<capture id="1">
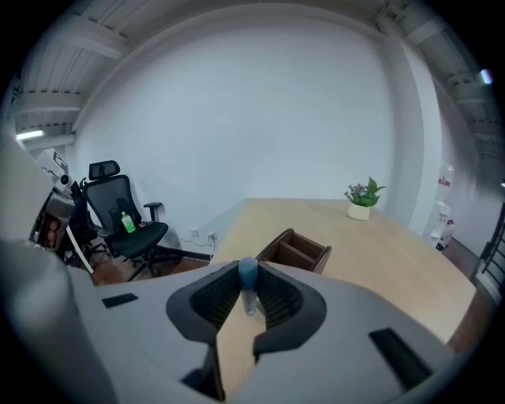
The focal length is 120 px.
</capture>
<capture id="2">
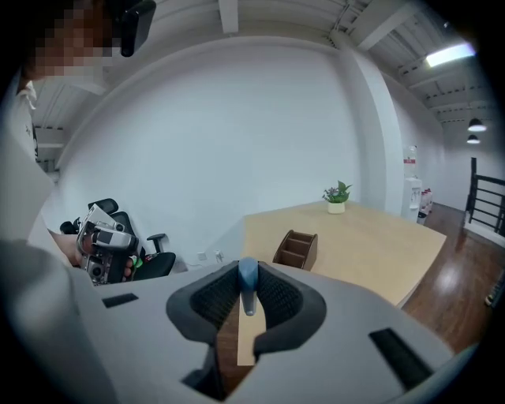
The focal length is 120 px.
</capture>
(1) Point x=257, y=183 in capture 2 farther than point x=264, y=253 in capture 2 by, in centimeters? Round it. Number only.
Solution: 52
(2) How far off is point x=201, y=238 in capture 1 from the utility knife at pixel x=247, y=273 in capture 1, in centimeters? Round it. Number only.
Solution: 117
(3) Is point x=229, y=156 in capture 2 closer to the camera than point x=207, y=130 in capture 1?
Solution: No
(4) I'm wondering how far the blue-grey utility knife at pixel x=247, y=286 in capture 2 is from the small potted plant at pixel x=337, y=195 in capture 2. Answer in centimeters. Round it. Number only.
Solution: 85
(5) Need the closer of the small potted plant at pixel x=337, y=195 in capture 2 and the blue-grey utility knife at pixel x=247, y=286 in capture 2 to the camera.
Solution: blue-grey utility knife
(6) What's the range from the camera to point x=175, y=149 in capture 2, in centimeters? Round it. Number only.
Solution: 91
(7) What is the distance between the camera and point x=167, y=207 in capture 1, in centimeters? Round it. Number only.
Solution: 103
